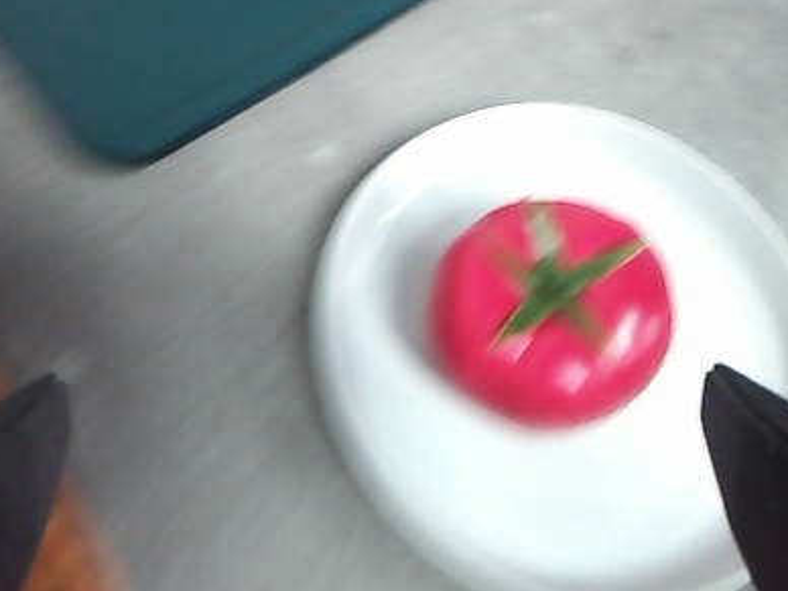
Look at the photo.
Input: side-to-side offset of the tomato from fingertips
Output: right by 5.0 centimetres
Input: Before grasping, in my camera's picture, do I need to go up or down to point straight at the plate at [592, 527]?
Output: down
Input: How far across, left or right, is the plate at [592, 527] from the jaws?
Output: right by 6.8 centimetres
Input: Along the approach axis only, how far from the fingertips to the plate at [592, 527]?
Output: about 14.6 centimetres
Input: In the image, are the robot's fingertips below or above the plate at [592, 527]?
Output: above
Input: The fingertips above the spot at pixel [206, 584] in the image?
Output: yes
